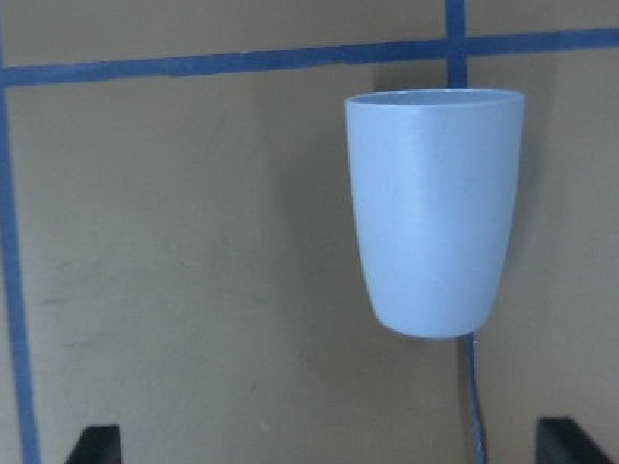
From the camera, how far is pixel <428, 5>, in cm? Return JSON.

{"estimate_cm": 34.0}

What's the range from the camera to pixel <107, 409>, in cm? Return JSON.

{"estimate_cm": 37.4}

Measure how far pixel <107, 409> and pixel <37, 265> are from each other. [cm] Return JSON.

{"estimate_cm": 8.7}

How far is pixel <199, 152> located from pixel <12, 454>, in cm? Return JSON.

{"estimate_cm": 19.8}

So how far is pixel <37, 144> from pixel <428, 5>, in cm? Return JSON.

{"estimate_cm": 21.3}

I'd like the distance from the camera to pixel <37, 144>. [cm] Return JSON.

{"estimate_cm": 34.6}

